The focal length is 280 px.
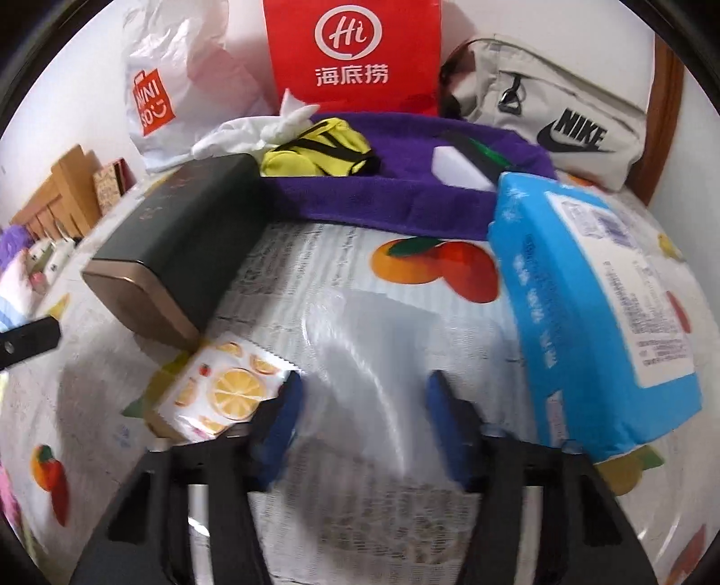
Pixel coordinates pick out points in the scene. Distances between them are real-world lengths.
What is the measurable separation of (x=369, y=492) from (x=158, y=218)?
168 millimetres

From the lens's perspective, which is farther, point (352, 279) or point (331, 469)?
point (352, 279)

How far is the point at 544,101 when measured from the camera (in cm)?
22.7

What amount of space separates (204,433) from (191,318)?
60 millimetres

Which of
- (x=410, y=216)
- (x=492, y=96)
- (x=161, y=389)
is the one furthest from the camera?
(x=492, y=96)

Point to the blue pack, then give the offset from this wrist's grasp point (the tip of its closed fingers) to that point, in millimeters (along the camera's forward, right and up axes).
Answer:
(598, 315), offset (-54, 84, 33)

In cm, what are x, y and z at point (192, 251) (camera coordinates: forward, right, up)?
(12.0, -8.9, 2.8)

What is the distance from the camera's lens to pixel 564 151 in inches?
10.36

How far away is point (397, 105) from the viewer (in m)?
0.293

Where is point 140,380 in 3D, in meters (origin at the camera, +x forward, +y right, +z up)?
(0.121, -0.136, -0.045)

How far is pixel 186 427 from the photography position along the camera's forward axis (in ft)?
0.352

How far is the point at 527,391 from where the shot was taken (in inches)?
4.62

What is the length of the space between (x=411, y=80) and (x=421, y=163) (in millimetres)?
136

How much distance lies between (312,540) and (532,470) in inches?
3.38

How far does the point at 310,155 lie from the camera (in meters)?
0.213

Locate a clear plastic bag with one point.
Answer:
(373,341)

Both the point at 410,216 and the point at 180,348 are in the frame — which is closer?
the point at 180,348

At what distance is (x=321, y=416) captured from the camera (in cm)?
11.5

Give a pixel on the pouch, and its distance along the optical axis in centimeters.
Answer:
[553,121], 23.8 centimeters

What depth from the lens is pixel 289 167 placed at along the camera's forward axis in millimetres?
193
